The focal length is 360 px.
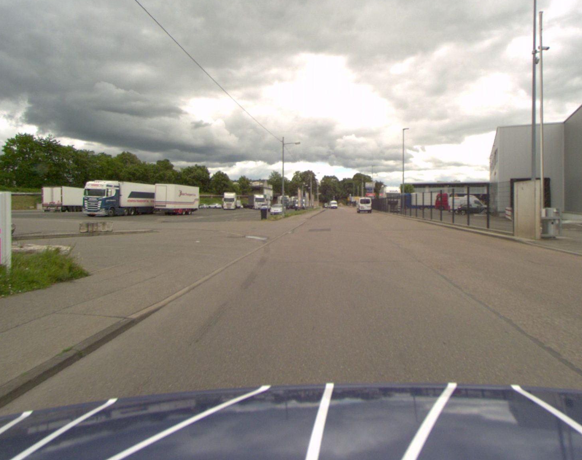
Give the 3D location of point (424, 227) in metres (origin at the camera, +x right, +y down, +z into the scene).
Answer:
(8.32, -0.16, 21.43)

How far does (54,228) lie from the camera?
1033 inches

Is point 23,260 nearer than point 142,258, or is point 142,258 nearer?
point 23,260

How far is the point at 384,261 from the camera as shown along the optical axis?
9.82 metres

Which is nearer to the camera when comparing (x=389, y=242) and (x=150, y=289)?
(x=150, y=289)

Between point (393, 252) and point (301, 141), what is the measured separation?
26.6m

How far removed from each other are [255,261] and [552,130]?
3682cm

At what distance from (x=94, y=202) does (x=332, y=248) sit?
116ft

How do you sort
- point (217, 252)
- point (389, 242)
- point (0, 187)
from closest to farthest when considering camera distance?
point (217, 252) < point (389, 242) < point (0, 187)

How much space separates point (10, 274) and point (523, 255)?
11.9 m

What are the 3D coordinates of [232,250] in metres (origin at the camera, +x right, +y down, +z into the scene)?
(-1.93, 0.69, 12.99)

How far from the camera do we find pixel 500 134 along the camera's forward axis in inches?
1387

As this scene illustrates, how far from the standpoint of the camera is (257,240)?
1684cm

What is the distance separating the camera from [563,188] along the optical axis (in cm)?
3298

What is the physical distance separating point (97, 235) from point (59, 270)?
11714 millimetres

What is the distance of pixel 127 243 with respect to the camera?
1544 centimetres

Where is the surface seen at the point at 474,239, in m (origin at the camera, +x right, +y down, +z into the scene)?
(7.59, 0.38, 14.15)

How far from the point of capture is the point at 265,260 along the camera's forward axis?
10.9 metres

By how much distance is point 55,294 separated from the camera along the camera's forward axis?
6.79 meters

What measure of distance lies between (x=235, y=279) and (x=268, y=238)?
9.35 meters

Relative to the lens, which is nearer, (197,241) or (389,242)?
(389,242)

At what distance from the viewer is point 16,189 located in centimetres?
8542

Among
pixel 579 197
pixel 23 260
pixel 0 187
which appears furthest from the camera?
pixel 0 187
